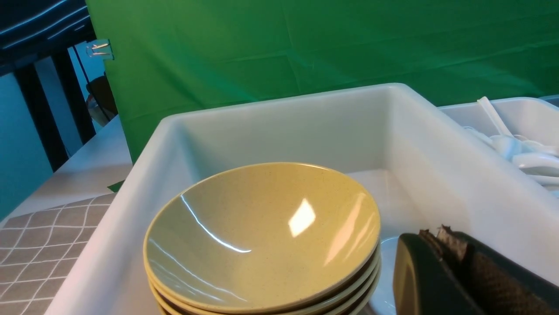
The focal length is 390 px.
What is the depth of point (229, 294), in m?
0.365
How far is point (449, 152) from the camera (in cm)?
46.3
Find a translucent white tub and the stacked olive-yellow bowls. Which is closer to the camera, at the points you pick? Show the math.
Translucent white tub: at (280, 103), depth ≈ 63.8 cm
Stacked olive-yellow bowls: at (262, 232), depth ≈ 42.2 cm
Compare the depths: 42.2 < 63.8
Answer: stacked olive-yellow bowls
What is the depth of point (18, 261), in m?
0.548
